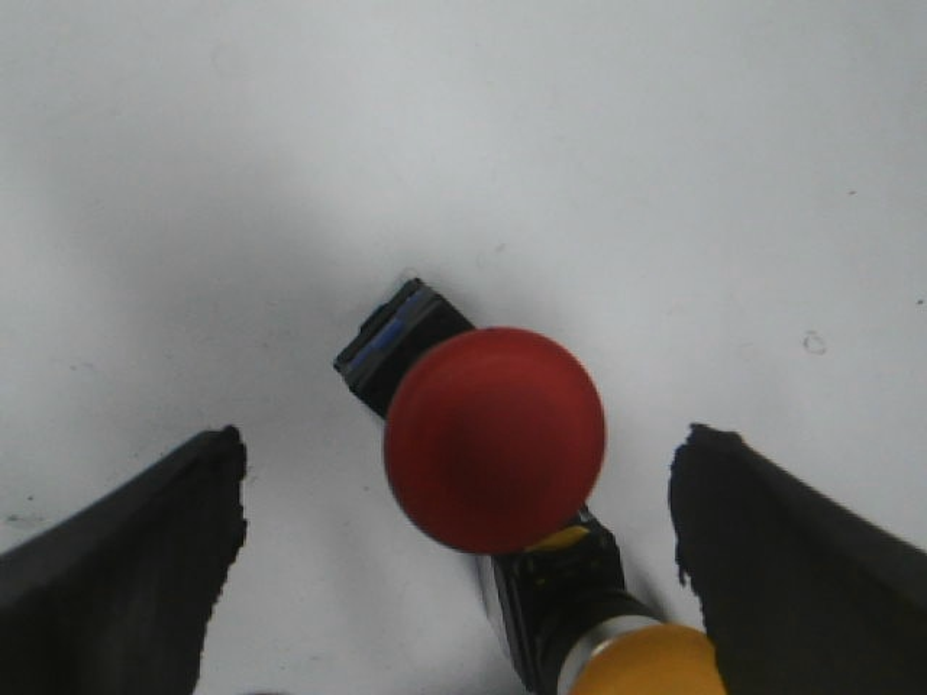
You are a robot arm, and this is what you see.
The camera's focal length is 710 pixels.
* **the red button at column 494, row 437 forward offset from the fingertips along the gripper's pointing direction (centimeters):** 0.8
